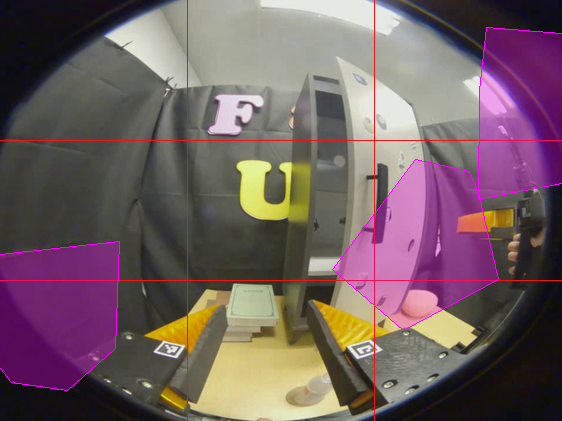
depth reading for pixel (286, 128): 37.2 inches
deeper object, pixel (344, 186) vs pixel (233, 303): pixel (344, 186)
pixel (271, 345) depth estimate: 19.3 inches
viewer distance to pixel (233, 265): 33.8 inches
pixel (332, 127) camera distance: 29.3 inches
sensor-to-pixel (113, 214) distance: 21.7 inches
